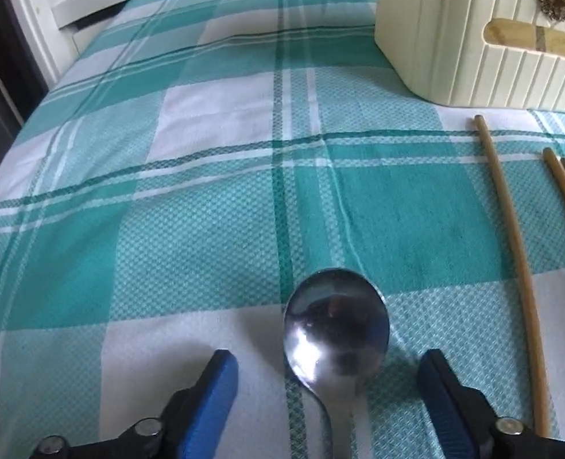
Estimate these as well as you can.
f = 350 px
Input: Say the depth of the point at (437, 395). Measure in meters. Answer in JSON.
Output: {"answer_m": 0.087}
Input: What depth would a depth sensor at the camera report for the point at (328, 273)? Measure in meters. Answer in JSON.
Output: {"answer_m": 0.119}
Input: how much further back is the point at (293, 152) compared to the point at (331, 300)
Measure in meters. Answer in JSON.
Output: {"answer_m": 0.071}
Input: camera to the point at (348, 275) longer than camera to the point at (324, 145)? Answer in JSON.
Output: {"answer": false}
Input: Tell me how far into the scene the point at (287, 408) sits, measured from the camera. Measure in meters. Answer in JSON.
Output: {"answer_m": 0.110}
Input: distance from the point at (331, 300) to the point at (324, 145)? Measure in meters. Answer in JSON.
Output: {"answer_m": 0.100}
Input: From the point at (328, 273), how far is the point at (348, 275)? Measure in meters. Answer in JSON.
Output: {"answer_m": 0.007}
